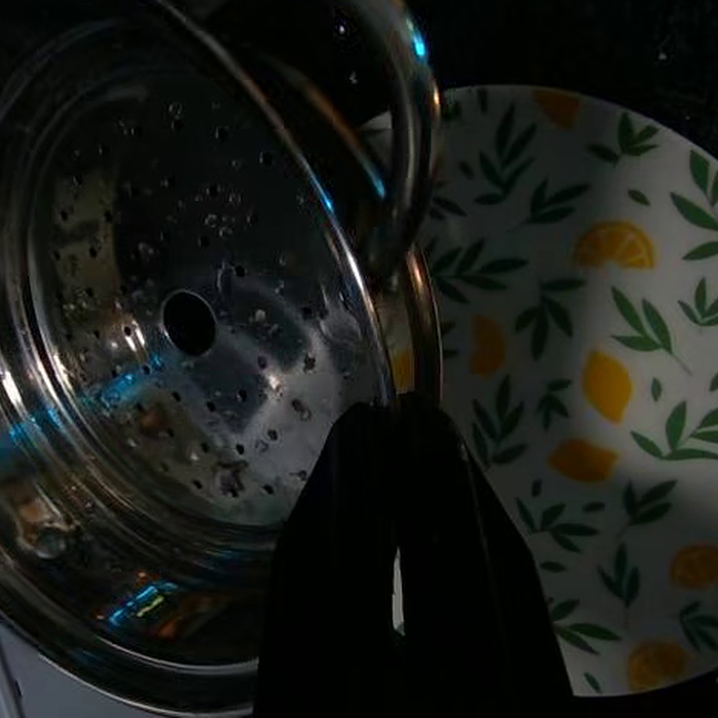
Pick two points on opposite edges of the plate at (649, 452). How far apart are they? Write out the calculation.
Real span ≈ 15.1 cm
Opposite edges: (596, 101), (685, 680)
Span in the image = √((685 − 596)² + (680 − 101)²) = 586 px
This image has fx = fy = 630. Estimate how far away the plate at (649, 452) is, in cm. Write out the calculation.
Distance from the camera = focal length × real span / span in the image = 630 × 15.1 / 586 = 16.2 cm
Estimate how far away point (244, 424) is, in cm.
18.3
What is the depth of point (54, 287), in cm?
20.1
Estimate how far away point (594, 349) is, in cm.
16.6
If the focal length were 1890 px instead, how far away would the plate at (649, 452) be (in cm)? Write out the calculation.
Distance from the camera = focal length × real span / span in the image = 1890 × 15.1 / 586 = 48.7 cm
